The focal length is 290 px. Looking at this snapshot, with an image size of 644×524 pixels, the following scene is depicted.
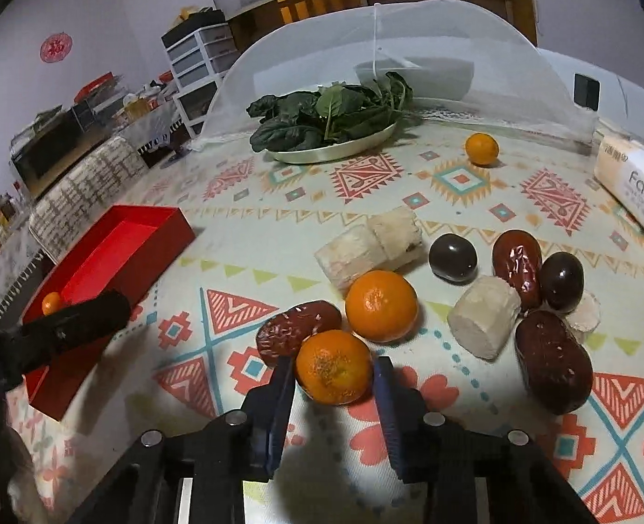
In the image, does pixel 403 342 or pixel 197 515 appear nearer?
pixel 197 515

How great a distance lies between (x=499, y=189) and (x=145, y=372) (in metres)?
0.312

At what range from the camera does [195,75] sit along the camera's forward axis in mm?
1222

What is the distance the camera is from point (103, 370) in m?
0.173

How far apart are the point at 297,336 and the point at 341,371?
3.0 centimetres

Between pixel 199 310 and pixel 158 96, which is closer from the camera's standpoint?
pixel 199 310

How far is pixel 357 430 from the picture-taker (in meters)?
0.111

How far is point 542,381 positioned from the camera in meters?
0.084

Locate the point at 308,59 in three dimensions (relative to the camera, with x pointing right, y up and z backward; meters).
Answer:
(-0.028, 0.385, -0.444)

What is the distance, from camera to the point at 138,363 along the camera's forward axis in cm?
17.0

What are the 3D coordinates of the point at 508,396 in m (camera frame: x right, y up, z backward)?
(0.087, -0.060, -0.101)

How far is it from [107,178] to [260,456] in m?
0.887

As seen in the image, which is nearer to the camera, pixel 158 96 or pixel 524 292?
pixel 524 292

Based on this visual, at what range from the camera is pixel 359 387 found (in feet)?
0.350

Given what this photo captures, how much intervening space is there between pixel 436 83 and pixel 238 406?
0.397 meters

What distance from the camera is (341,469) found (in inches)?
3.92

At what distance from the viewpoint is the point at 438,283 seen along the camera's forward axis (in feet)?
0.516
